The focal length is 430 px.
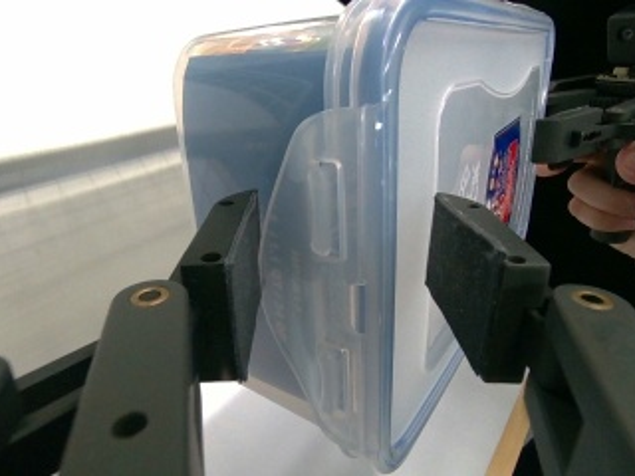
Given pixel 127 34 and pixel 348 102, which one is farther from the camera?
pixel 127 34

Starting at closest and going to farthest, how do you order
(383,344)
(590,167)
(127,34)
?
(383,344), (590,167), (127,34)

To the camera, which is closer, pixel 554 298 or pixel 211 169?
pixel 554 298

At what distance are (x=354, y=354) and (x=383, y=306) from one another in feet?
0.074

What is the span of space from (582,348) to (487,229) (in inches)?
1.39

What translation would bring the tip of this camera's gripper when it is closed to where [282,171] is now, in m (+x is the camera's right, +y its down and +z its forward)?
(-0.021, -0.026, 0.016)

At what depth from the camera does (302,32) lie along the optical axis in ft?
0.405

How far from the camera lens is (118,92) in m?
0.439

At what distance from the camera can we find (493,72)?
18.6 centimetres

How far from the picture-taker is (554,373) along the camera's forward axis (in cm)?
7.3

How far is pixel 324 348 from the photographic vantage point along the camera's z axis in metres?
0.145

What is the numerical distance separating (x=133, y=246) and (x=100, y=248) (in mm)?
25

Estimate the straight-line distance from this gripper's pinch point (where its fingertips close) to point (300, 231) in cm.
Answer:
2.6

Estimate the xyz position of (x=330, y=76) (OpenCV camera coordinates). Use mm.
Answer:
(3, -40, 106)

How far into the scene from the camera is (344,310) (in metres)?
0.132

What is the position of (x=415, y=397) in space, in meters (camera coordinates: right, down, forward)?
(0.038, 0.062, 0.165)

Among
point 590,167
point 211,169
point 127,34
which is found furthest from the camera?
point 127,34

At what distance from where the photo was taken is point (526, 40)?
20.8cm

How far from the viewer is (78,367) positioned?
7.4 cm

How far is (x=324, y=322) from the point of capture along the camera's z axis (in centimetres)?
14.0

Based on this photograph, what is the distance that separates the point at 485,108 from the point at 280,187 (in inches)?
4.37

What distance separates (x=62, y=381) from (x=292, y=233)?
77mm

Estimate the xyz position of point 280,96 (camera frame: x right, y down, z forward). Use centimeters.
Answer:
(-1.1, -4.1, 12.4)

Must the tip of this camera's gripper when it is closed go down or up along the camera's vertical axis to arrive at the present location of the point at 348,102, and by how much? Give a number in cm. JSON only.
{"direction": "up", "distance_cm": 3.9}

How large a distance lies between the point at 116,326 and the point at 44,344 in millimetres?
251

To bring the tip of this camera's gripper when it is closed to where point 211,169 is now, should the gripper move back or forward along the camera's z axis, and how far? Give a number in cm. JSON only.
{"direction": "forward", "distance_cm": 4.9}

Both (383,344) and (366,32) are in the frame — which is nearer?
(366,32)
